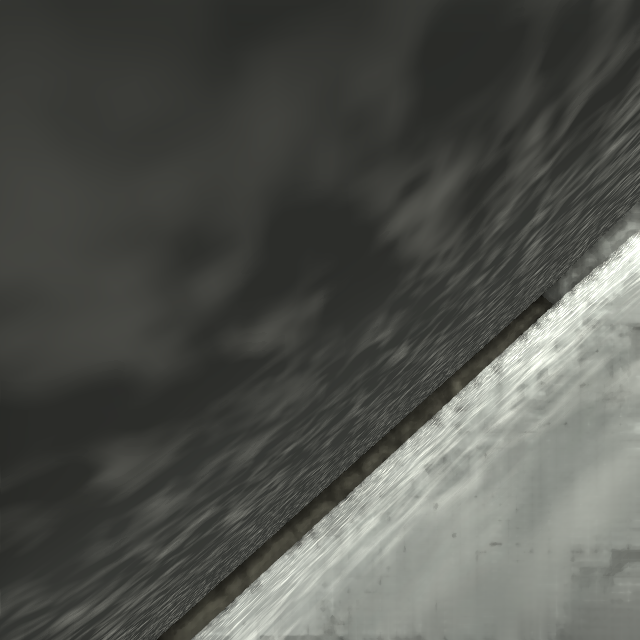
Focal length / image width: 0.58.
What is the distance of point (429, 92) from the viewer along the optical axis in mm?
123

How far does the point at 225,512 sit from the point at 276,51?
1.610 feet

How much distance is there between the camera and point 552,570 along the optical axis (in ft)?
0.250

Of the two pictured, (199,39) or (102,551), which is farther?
(102,551)

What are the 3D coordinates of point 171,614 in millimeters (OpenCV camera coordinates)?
(-471, 934, 1222)

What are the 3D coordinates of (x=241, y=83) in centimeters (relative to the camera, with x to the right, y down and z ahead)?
(-1.6, -4.8, 7.9)

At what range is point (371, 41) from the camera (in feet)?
0.305

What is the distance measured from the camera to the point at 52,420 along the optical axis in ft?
0.385

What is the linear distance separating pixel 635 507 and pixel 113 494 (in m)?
0.208

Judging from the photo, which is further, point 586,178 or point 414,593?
point 586,178

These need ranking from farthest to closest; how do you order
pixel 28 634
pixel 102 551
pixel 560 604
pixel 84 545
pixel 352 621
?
pixel 28 634 > pixel 102 551 > pixel 84 545 > pixel 352 621 > pixel 560 604

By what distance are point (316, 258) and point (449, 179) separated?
3.24 inches

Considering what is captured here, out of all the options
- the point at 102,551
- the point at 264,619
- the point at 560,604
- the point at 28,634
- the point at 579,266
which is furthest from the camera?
the point at 579,266

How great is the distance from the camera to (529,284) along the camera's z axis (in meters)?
1.114

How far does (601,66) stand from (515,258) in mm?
346

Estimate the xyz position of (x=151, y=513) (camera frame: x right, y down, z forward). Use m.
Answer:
(-0.114, 0.130, 0.260)

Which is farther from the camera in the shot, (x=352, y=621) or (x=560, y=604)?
(x=352, y=621)

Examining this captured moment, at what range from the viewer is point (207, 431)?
0.707 ft

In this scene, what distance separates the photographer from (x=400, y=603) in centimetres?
12.5

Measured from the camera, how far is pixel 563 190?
0.400 m

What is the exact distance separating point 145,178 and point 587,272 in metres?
3.019

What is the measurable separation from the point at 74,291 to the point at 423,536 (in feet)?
0.552

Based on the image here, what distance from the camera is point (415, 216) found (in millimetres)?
190
